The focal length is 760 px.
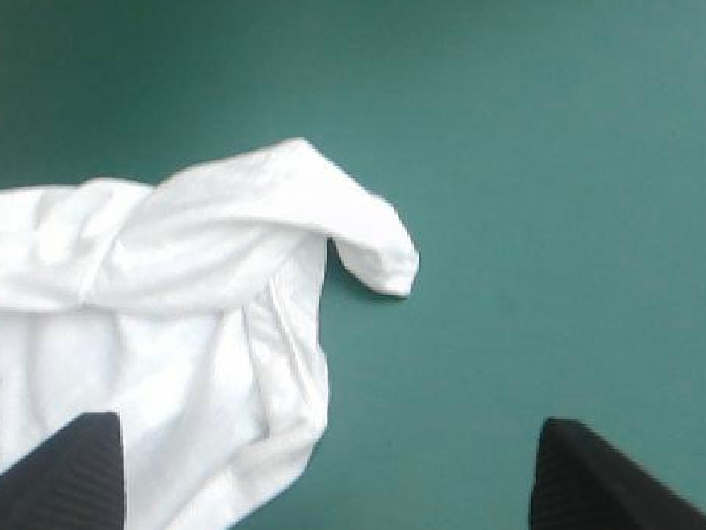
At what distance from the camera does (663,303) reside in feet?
1.416

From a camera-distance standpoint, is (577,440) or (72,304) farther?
(72,304)

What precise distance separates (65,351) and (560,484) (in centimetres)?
32.1

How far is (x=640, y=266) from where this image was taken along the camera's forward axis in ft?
1.434

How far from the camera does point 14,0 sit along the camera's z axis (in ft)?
1.432

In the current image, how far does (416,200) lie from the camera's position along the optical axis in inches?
17.03

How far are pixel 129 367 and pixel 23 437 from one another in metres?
0.059

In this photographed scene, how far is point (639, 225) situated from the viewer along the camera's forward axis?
44.5cm

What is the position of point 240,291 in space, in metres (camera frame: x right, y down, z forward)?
(-0.059, 0.014, 0.394)

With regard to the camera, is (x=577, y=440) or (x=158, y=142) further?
(x=158, y=142)

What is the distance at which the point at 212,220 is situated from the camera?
395 millimetres

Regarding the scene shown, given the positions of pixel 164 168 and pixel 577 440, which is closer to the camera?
pixel 577 440

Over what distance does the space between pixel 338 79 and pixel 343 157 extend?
0.166 ft

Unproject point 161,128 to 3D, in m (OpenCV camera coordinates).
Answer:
(-0.108, -0.077, 0.425)

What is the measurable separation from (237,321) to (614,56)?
0.285 metres

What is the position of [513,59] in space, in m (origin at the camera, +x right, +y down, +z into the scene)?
(0.097, -0.125, 0.469)

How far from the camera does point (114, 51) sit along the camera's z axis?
43.5 cm

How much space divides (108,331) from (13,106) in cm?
14.1

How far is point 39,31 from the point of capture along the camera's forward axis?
433 mm

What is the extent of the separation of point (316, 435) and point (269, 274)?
0.290 ft

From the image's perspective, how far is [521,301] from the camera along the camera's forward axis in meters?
0.421
